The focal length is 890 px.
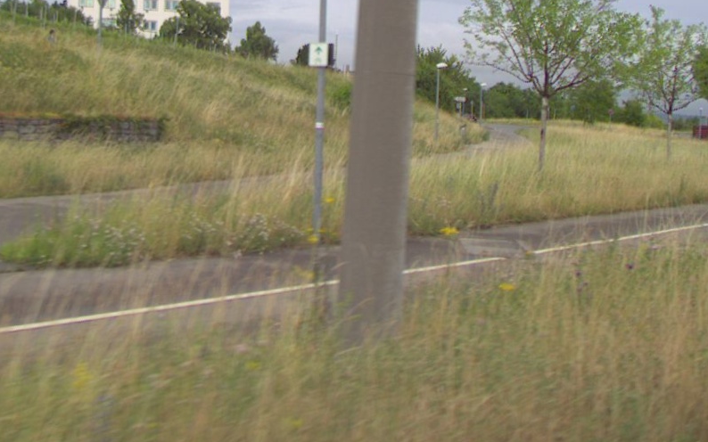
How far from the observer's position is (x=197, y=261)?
9.85 metres

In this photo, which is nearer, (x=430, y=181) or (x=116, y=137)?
(x=430, y=181)

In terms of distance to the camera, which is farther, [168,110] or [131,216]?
[168,110]

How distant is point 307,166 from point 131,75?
18.7 ft

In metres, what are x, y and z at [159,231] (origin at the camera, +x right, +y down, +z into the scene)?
(-2.24, 0.12, 10.04)

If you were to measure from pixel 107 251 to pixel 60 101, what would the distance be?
1388 centimetres

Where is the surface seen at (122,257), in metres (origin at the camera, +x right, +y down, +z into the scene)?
(-2.47, 0.38, 9.34)

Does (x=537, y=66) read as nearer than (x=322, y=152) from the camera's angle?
Yes

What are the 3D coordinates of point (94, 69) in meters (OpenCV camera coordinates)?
(-7.62, -4.23, 24.97)

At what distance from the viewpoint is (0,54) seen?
2295 centimetres

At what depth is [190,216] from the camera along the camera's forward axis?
34.9 ft

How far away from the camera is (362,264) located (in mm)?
10509

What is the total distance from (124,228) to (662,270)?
5.50 m

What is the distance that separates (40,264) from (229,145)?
15513 mm

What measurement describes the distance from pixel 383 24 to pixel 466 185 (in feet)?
39.6

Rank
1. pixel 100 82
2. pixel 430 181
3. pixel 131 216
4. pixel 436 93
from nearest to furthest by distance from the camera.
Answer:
pixel 131 216 → pixel 430 181 → pixel 100 82 → pixel 436 93

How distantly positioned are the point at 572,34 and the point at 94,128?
11757mm

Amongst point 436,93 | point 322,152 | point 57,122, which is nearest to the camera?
point 57,122

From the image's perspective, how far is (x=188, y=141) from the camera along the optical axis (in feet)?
75.5

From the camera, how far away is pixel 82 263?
9128 mm

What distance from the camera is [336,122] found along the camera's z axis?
119 feet

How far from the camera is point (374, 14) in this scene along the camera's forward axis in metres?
5.23

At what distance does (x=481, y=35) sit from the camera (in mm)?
21834
